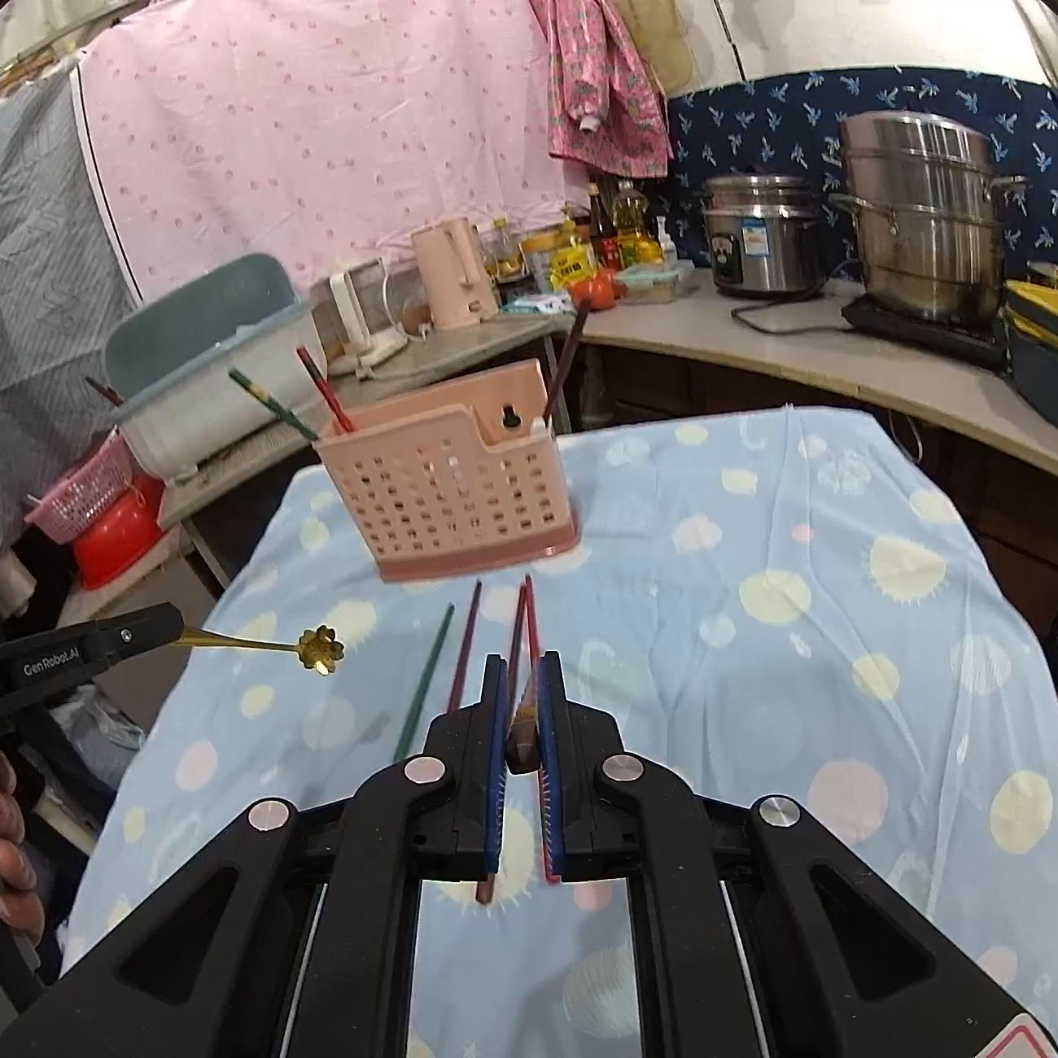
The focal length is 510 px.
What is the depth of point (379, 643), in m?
0.38
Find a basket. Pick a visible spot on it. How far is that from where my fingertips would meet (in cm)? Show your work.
Where the fingertips would meet: pixel (529, 687), depth ≈ 12.9 cm
Basket: pixel (446, 490), depth ≈ 38.4 cm
Forward = object depth − fingertip depth = 38.4 − 12.9 = 25.5 cm
Right of the fingertips ≈ -6.2 cm
Down from the fingertips ≈ -8.1 cm
Straight-line distance = √(forward² + right² + down²) = √(25.5² + (-6.2)² + (-8.1)²) = 27.5 cm
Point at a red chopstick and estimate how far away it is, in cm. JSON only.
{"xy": [333, 402], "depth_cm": 40.5}
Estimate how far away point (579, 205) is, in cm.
113.2
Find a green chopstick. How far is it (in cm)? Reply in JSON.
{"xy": [256, 391], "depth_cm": 33.1}
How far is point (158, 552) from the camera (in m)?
0.71
